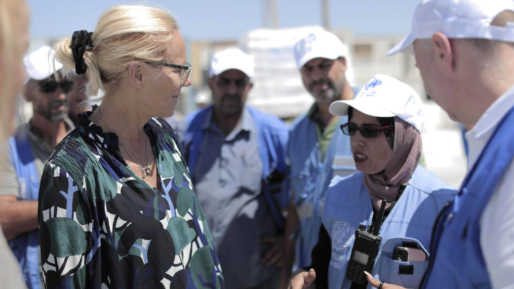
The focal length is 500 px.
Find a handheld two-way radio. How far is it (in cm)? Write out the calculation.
Position in the image: (365, 250)
Edges: (353, 281), (383, 199)
Size in the image = sqrt((383 - 353)^2 + (281 - 199)^2) = 87 px
Real size: about 20.0 cm
Depth = focal length * real size / size in the image = 500 * 20.0 / 87 = 114.9 cm
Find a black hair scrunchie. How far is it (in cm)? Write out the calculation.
Position in the image: (80, 49)
Edges: (78, 73), (82, 30)
Size in the image = sqrt((82 - 78)^2 + (73 - 30)^2) = 43 px
Real size: about 9.7 cm
Depth = focal length * real size / size in the image = 500 * 9.7 / 43 = 112.8 cm
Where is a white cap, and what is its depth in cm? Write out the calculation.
Position in the image: (385, 101)
Edges: (333, 102), (422, 104)
Size in the image = sqrt((422 - 333)^2 + (104 - 102)^2) = 89 px
Real size: about 22.0 cm
Depth = focal length * real size / size in the image = 500 * 22.0 / 89 = 123.6 cm
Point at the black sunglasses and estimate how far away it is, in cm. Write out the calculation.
Position in the image: (364, 129)
Edges: (340, 129), (393, 128)
Size in the image = sqrt((393 - 340)^2 + (129 - 128)^2) = 53 px
Real size: about 13.5 cm
Depth = focal length * real size / size in the image = 500 * 13.5 / 53 = 127.4 cm
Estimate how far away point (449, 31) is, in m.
0.864
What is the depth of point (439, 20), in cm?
87.5
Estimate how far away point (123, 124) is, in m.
1.191
